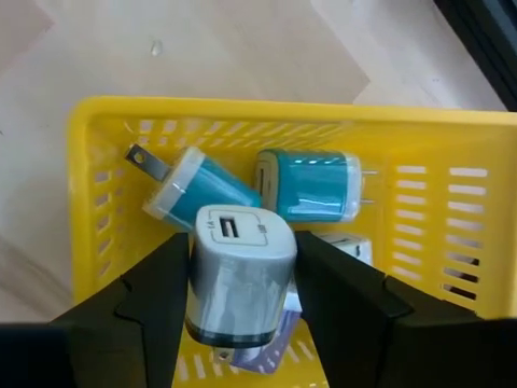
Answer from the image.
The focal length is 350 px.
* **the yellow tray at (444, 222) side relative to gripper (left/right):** right
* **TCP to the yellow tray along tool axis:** 4 cm
